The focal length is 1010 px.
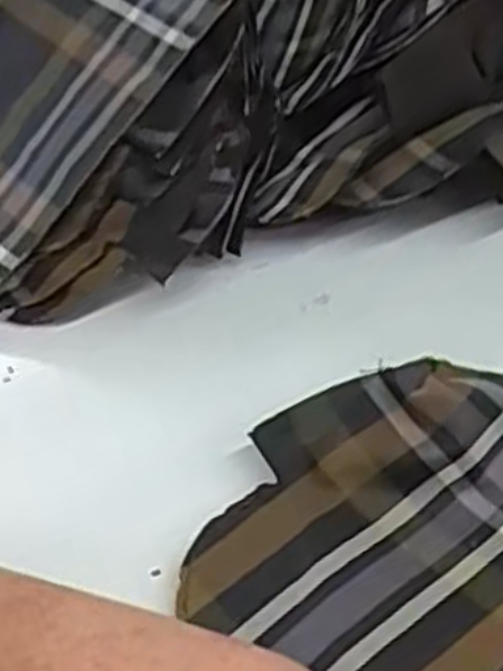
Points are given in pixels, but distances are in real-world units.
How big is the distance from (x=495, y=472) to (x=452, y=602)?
0.160 ft

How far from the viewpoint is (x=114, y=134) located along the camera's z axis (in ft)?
1.33

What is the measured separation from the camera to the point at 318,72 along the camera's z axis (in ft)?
1.46

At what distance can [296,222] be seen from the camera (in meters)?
0.43

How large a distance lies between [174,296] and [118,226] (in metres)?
0.04

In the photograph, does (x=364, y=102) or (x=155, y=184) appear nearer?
(x=155, y=184)

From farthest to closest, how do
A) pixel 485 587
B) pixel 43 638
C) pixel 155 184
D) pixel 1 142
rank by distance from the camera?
pixel 1 142
pixel 155 184
pixel 485 587
pixel 43 638

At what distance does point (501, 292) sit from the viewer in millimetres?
455

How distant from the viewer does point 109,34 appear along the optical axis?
431 mm

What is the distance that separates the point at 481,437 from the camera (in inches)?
12.12

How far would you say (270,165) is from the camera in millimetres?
433

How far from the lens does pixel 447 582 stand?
0.29 m

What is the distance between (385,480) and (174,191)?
15.5cm

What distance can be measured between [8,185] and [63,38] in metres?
0.07

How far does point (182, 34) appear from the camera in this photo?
410 millimetres

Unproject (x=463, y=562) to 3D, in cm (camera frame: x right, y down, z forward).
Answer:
(6.2, 6.7, 29.3)

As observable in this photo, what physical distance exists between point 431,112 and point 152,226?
12.6 cm

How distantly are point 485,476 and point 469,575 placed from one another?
35 mm

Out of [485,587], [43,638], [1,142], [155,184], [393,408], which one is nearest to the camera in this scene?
[43,638]

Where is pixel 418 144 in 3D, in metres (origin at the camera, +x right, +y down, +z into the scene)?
(0.070, -0.080, 0.432)

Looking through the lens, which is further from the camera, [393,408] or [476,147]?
[476,147]

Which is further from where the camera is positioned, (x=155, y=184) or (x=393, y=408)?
(x=155, y=184)

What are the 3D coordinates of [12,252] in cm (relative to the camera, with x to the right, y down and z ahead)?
(-9.7, -3.3, 40.9)
